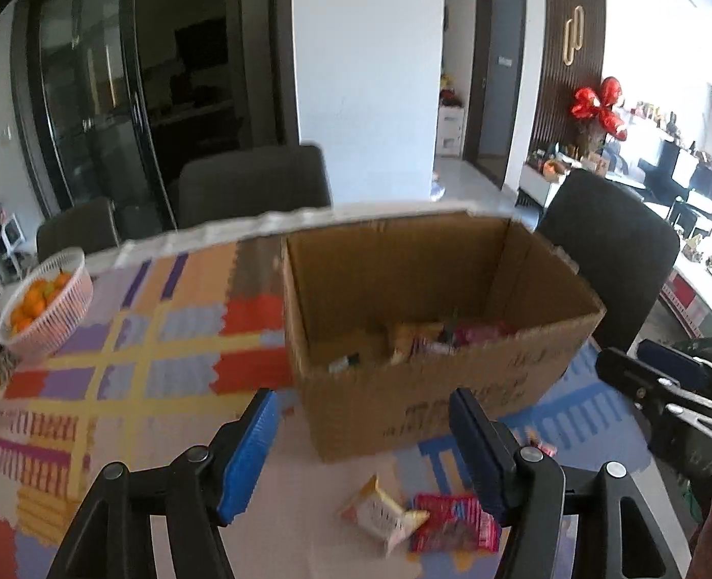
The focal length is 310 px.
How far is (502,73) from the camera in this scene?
2443 millimetres

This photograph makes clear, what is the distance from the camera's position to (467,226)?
0.288 m

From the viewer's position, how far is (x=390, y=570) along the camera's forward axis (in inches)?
6.97

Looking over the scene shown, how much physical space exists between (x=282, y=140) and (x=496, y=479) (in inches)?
56.25

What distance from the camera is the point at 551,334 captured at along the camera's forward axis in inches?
6.93

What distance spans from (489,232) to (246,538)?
0.374 meters

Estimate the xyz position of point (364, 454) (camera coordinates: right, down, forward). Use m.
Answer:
(0.008, 0.149, 0.256)

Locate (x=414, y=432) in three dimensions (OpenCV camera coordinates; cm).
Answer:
(4.9, 12.0, 23.9)

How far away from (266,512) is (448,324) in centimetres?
27.9

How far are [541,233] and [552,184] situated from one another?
157.3 cm

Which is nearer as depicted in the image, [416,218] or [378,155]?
[416,218]

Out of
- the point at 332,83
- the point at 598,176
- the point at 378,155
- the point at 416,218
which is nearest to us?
the point at 416,218

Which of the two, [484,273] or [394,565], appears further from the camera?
[484,273]

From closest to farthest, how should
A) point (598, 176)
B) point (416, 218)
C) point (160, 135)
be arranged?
point (416, 218), point (598, 176), point (160, 135)

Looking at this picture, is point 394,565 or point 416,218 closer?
point 394,565

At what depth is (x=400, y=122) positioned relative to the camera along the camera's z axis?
1221mm

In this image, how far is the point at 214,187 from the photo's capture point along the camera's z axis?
668 mm

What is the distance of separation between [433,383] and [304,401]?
0.079 m

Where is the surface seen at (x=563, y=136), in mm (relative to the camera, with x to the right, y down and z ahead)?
(1696, -1308, 1952)

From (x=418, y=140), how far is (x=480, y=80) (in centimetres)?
236.6

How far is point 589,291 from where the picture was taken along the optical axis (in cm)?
20.4

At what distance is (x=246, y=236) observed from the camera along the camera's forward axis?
563 mm

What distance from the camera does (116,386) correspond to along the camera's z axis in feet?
1.013
